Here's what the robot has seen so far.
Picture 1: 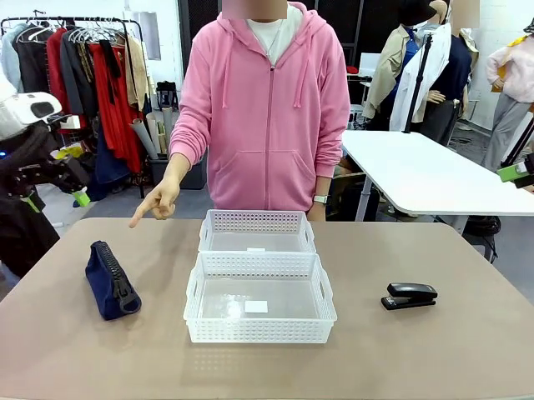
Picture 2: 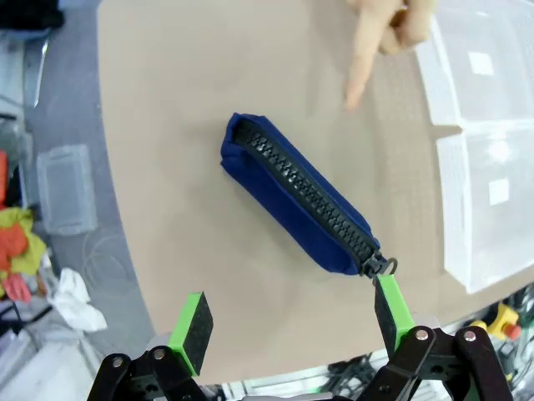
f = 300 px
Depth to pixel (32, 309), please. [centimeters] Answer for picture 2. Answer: 117.8 cm from the camera.
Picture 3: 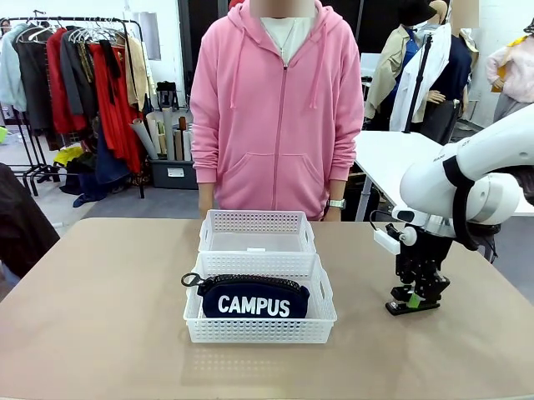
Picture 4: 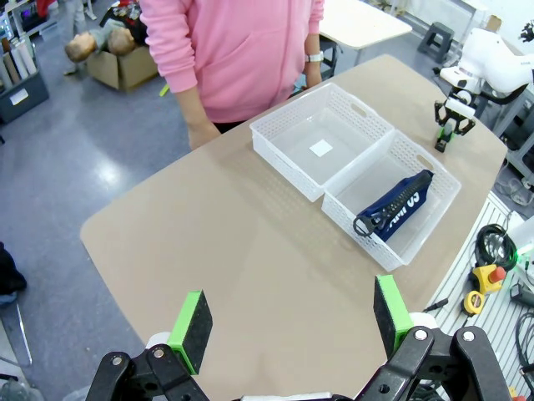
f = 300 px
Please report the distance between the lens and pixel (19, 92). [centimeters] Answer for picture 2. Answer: Roughly 109.4 cm.
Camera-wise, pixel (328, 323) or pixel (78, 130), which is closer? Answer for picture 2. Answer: Should be pixel (328, 323).
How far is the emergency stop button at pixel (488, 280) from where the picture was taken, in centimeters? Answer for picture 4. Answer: It's about 65.6 cm away.
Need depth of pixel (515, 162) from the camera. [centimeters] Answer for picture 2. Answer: 39.0 cm.
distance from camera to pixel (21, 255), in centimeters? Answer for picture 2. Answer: That's 101.9 cm.
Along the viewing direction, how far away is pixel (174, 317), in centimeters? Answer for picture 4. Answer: Around 48.8 cm.
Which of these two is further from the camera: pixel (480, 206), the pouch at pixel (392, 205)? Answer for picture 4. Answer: Pixel (480, 206) is the more distant one.
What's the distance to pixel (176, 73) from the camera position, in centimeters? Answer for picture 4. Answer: Looks like 61.9 cm.
